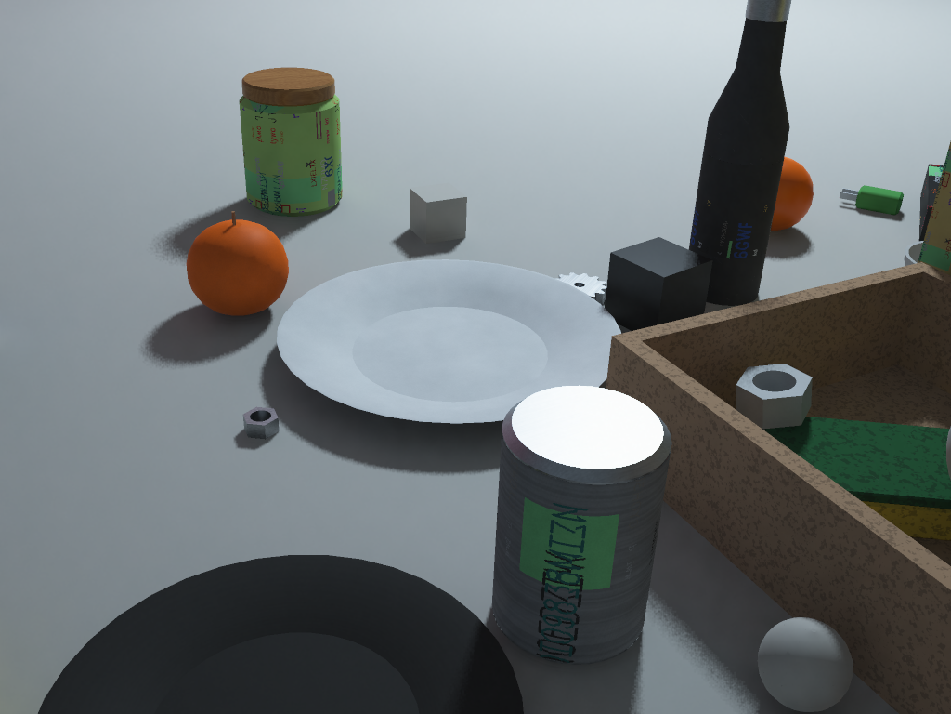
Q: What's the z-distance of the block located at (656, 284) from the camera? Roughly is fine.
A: Depth: 72 cm.
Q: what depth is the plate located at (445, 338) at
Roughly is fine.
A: Close to 73 cm.
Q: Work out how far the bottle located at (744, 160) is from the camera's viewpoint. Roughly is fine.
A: About 74 cm from the camera.
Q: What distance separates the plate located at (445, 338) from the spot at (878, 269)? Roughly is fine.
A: It's about 40 cm.
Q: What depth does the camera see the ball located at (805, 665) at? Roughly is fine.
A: Approximately 43 cm.
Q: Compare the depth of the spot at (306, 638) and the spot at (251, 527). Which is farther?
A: Farther: the spot at (251, 527)
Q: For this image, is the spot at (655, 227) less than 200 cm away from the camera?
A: yes
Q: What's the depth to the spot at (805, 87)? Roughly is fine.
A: Close to 142 cm.
